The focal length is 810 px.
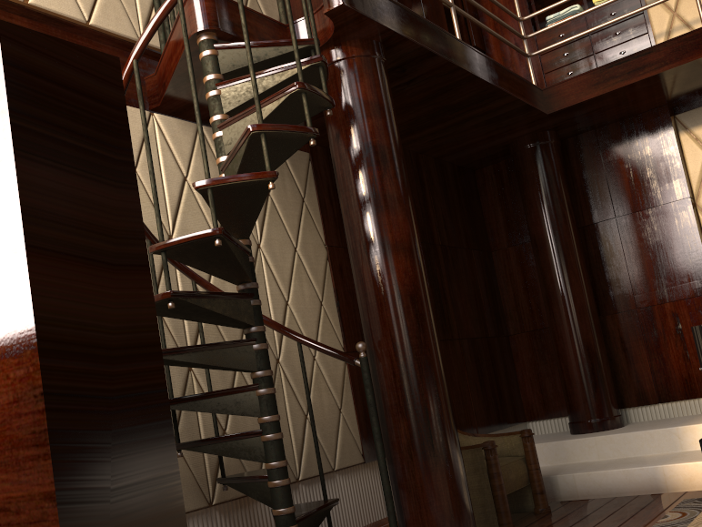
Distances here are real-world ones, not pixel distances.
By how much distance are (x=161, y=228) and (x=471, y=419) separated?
9.32ft

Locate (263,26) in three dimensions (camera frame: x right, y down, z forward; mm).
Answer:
(-370, -994, 3421)

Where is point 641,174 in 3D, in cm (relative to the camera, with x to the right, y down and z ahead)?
(186, -57, 528)

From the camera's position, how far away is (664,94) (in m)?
5.00

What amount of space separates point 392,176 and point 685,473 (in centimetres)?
211

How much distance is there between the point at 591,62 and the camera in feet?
18.5

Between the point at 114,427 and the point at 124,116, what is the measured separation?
69 centimetres

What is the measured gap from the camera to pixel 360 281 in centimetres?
337

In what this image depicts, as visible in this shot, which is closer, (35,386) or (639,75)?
(35,386)

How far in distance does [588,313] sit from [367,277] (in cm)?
228

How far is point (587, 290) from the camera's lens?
5149 millimetres

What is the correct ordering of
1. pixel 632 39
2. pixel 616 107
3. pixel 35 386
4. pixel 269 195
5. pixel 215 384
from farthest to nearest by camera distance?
pixel 632 39 > pixel 616 107 > pixel 269 195 > pixel 215 384 > pixel 35 386

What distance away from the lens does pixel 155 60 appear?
390 centimetres

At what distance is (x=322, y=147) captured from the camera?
4754mm

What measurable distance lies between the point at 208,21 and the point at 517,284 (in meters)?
3.26

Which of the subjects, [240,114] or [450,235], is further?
[450,235]

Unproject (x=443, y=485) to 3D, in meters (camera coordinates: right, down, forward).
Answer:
(0.36, 0.87, 3.16)

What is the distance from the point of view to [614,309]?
17.5 ft

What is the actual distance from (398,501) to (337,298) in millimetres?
1508

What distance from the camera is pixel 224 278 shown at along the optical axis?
2.96m

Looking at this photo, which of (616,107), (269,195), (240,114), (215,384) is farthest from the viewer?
(616,107)

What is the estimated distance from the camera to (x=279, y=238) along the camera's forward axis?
4.20 m

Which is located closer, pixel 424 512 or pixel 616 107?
pixel 424 512
